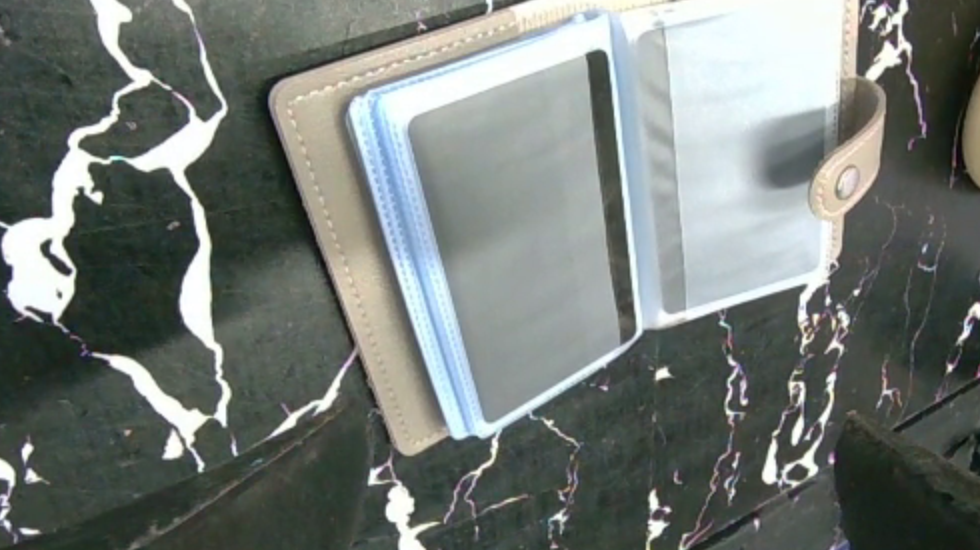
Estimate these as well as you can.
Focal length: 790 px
Q: With respect to the gripper, is the card holder at column 527, row 201 located on the left or on the right?
A: Left
Q: What distance along the pointing axis separates the jaws from the card holder at column 527, row 201?
A: ~6.0 cm
